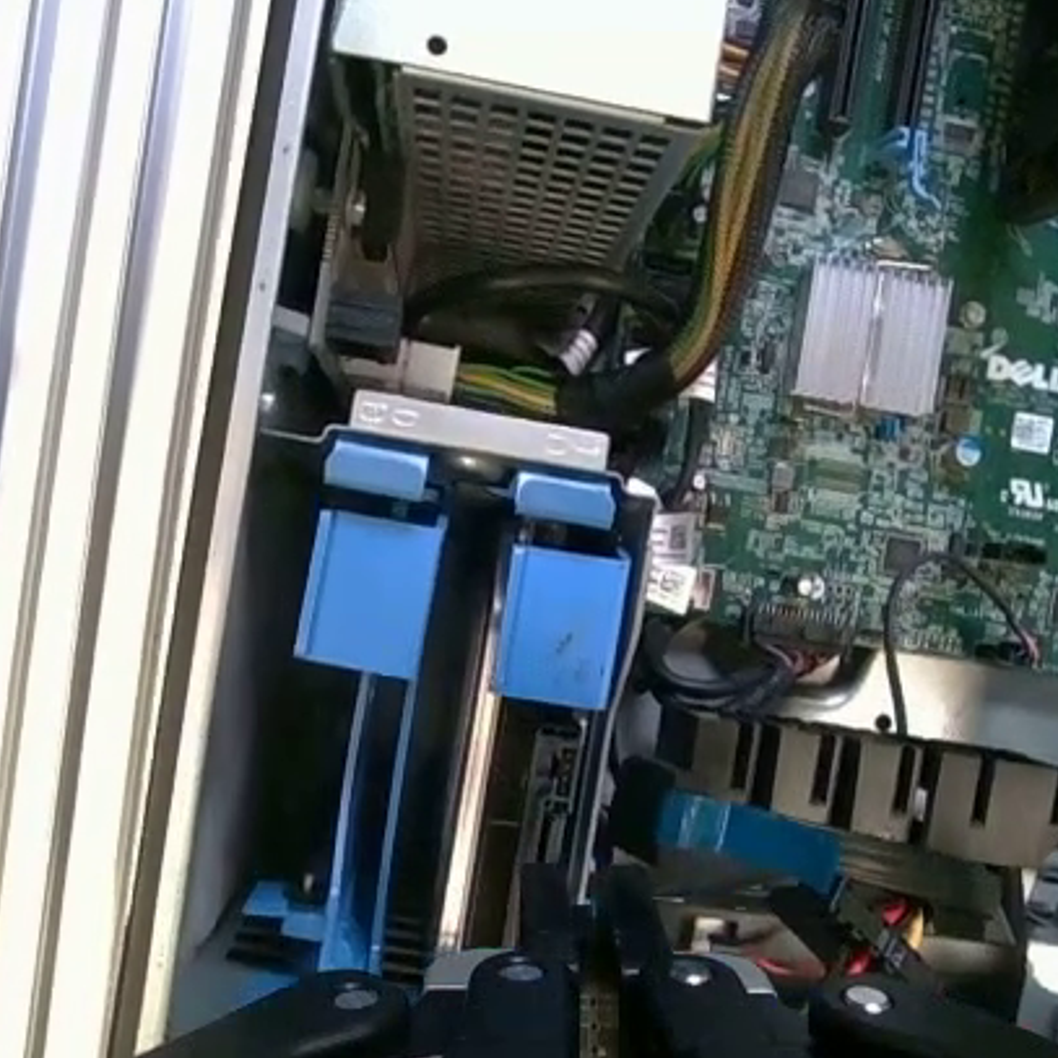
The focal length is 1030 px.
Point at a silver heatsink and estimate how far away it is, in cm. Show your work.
Position in the image: (874, 326)
Edge pixels: (863, 410), (883, 266)
Span in the image = sqrt((883 - 863)^2 + (410 - 266)^2) = 145 px
True span ≈ 4.5 cm
Depth = focal length * true span / span in the image = 1030 * 4.5 / 145 = 32.0 cm
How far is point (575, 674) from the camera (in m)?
0.18
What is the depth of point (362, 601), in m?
0.17
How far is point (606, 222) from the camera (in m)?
0.22
